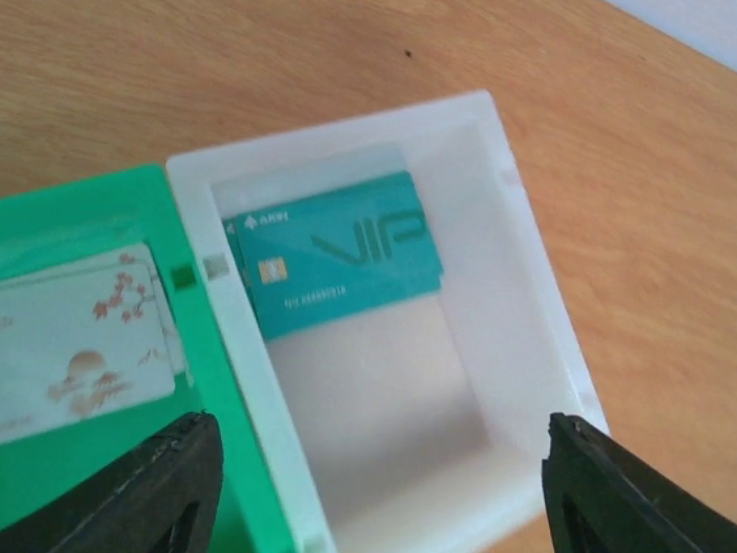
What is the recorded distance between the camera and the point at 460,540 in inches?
8.09

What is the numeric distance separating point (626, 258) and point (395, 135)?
19.7cm

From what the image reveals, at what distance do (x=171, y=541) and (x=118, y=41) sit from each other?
8.60 inches

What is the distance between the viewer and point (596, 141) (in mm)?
306

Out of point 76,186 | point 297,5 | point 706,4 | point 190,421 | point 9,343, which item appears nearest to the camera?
point 190,421

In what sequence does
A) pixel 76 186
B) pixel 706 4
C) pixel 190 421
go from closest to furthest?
pixel 190 421, pixel 76 186, pixel 706 4

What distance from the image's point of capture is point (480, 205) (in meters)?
0.204

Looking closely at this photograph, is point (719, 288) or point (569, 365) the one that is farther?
point (719, 288)

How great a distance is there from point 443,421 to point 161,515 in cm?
18.9

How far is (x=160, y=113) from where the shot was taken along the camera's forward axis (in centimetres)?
22.7

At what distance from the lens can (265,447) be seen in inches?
5.97

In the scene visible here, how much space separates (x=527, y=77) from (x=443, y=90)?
0.190 feet

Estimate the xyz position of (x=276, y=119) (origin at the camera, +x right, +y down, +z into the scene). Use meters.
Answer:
(-0.044, -0.075, 0.243)

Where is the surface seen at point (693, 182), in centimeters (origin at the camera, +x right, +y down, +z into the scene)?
(21.5, -6.2, 33.0)

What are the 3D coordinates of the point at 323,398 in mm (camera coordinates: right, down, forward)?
(-20, 55, 236)

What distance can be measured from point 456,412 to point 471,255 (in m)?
0.084

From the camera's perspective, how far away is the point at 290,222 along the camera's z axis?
22.1cm

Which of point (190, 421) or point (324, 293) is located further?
point (324, 293)

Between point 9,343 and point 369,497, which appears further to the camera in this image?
point 369,497

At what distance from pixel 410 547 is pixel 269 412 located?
0.303 feet

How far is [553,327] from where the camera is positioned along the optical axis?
0.190 m

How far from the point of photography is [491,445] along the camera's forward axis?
0.255 meters

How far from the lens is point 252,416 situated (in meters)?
0.152
